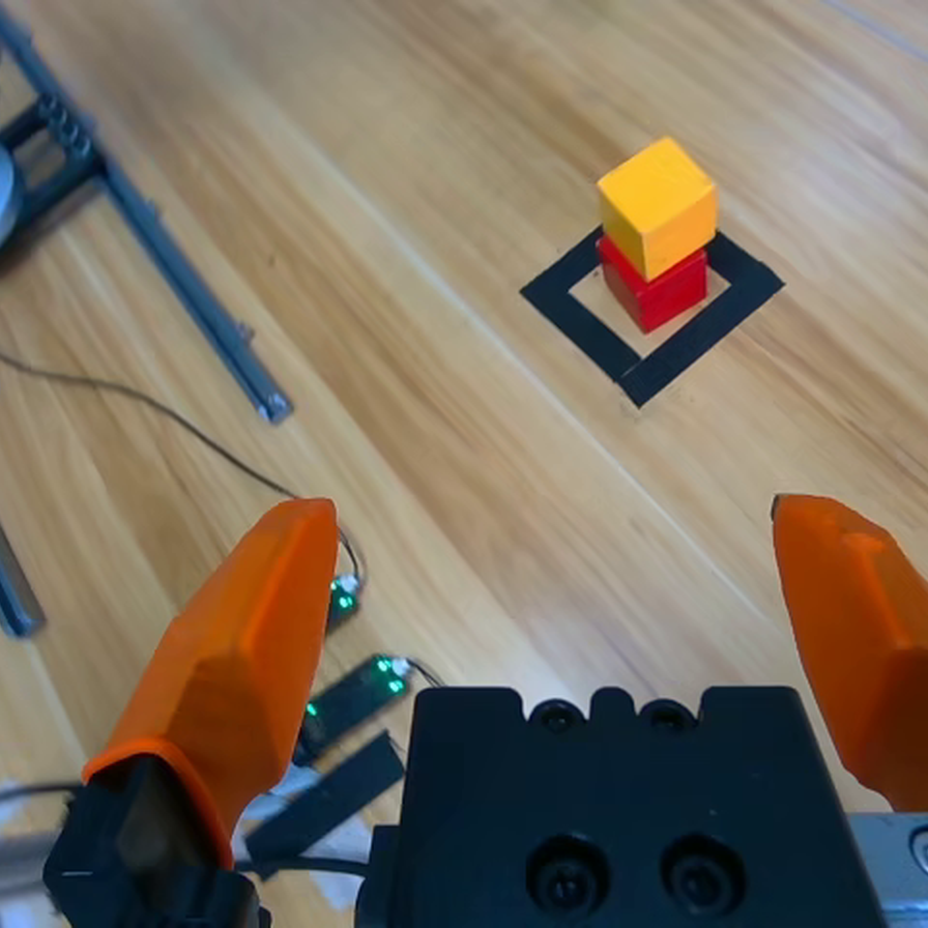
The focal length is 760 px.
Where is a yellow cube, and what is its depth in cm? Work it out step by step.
Position in the image: (656, 202)
Edges: (611, 239), (705, 176)
Apparent span = √((705 − 611)² + (239 − 176)²) = 113 px
Actual span ≈ 5.1 cm
Distance from the camera = focal length × actual span ÷ apparent span = 760 × 5.1 ÷ 113 = 34.3 cm
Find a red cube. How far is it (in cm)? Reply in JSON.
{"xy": [656, 300], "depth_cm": 38.0}
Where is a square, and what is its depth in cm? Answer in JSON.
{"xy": [638, 376], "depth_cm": 39.9}
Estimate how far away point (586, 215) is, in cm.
43.7
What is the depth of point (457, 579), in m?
0.387
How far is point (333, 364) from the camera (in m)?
0.444
